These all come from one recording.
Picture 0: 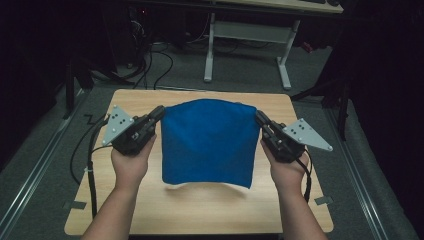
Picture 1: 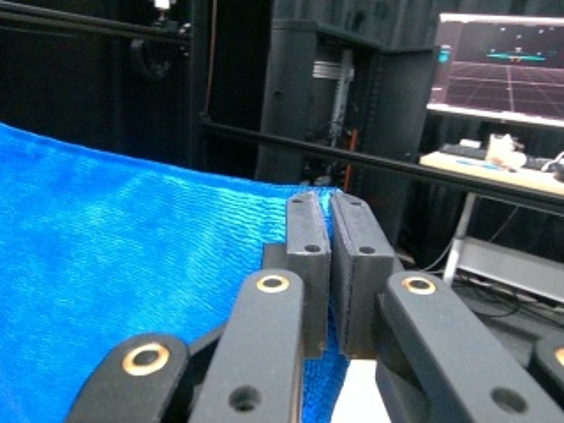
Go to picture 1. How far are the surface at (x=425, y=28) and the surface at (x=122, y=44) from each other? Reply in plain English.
The real-world distance between the surface at (x=425, y=28) and the surface at (x=122, y=44) is approximately 1.42 m.
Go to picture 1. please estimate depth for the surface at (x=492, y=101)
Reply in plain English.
The surface at (x=492, y=101) sits 1.39 m from the camera.
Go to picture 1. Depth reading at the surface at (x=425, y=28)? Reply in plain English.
Looking through the camera, the surface at (x=425, y=28) is about 1.88 m away.
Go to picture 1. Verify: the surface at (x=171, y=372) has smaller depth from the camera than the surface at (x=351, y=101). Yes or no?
Yes.
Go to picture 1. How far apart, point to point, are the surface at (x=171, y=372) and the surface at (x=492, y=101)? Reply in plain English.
The actual distance between the surface at (x=171, y=372) and the surface at (x=492, y=101) is close to 1.62 m.
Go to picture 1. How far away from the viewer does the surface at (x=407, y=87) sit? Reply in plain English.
Measured from the camera, the surface at (x=407, y=87) is 1.59 m away.
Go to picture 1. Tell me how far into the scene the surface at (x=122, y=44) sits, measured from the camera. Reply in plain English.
The range from the camera to the surface at (x=122, y=44) is 1.33 m.
